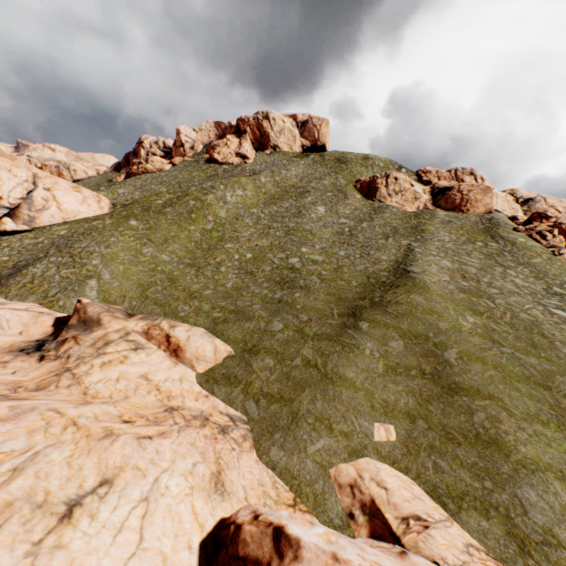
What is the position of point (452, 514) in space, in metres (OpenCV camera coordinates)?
(6.33, 8.64, 10.57)

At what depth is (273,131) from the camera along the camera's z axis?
76.8m

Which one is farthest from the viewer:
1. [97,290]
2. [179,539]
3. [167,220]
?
[167,220]

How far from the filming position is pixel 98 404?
432 inches

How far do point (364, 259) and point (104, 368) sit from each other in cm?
2722

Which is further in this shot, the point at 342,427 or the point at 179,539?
the point at 342,427

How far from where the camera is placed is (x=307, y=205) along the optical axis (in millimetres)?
48688

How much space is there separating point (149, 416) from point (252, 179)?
50.5m

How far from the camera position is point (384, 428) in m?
13.9

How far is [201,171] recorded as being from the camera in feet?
228

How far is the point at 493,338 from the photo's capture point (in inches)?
798

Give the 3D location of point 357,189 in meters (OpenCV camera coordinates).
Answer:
(15.62, -19.50, 59.16)

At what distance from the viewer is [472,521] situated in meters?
10.3

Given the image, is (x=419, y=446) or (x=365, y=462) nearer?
(x=365, y=462)

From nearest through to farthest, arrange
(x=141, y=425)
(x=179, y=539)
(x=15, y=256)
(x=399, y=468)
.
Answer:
1. (x=179, y=539)
2. (x=141, y=425)
3. (x=399, y=468)
4. (x=15, y=256)

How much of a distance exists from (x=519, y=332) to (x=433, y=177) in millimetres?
60214

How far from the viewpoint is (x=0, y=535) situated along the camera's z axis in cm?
578

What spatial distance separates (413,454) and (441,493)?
5.63 ft

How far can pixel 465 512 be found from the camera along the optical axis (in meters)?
10.6

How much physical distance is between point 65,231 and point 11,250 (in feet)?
16.9

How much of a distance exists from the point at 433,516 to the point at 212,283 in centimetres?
2419

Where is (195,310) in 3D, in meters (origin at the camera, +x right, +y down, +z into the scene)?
(-7.67, 2.43, 24.66)
